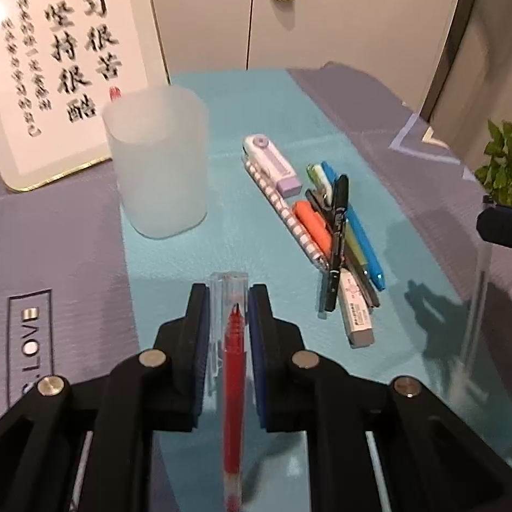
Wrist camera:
**What's the distance from my viewpoint to the purple eraser @ (290, 186)?**
Roughly 291 millimeters from the viewpoint.

**Could you tell me how long the frosted cup @ (157, 127) is in the real world?**
I'd guess 112 millimeters.

**How wide is the frosted cup @ (157, 127) where the fingers would close on it?**
I'd estimate 64 millimeters.

**Need depth of the white calligraphy sign @ (57, 19) from the camera.**
Its depth is about 242 millimeters.

**Give me the range from the camera to the frosted cup @ (157, 127).**
201 millimeters, roughly.

